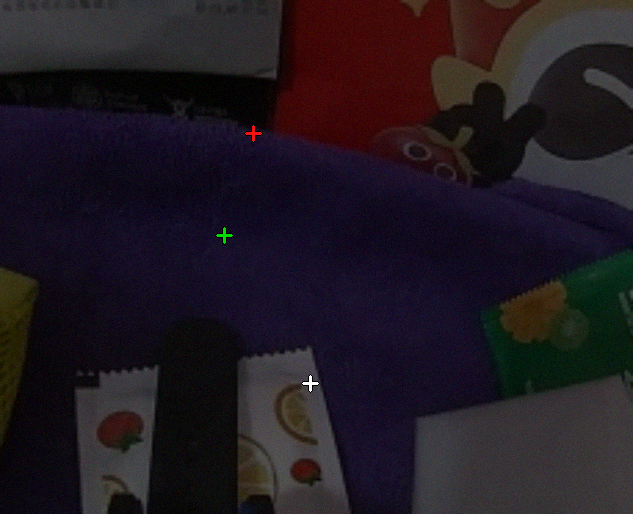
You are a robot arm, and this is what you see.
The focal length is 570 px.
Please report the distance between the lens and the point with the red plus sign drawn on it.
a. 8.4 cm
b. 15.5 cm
b
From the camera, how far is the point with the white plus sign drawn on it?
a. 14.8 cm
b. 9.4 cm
a
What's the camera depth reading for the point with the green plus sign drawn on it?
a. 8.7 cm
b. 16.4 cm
b
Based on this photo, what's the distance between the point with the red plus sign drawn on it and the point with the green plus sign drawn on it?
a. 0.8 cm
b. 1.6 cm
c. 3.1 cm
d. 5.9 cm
c
